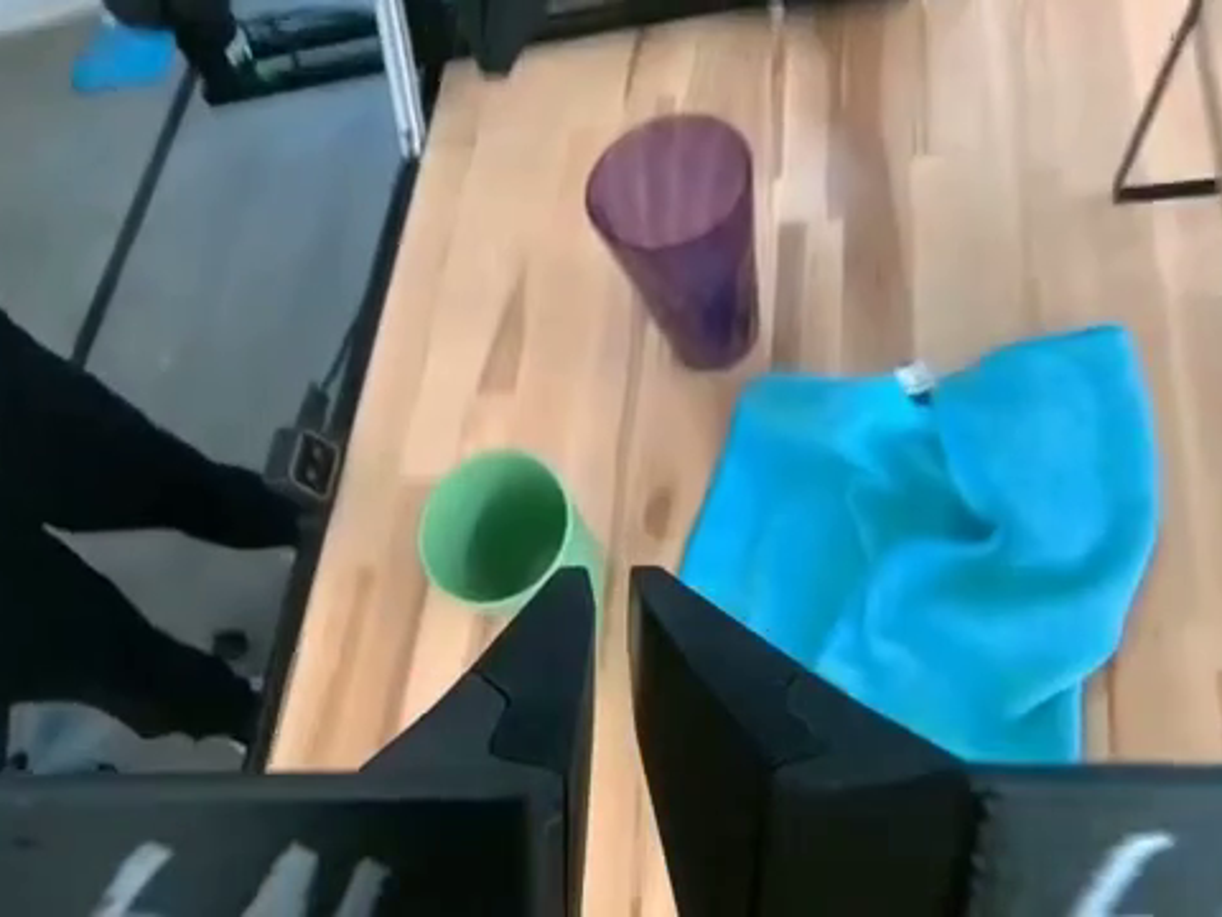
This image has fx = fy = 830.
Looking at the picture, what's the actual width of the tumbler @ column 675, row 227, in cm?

7.8 centimetres

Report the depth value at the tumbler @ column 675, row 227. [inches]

17.3 inches

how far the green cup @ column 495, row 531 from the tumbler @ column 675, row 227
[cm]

20.2 centimetres

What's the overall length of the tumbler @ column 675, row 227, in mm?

146 millimetres

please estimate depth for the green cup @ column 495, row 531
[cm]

49.7 centimetres

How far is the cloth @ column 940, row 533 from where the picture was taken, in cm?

45.5 centimetres

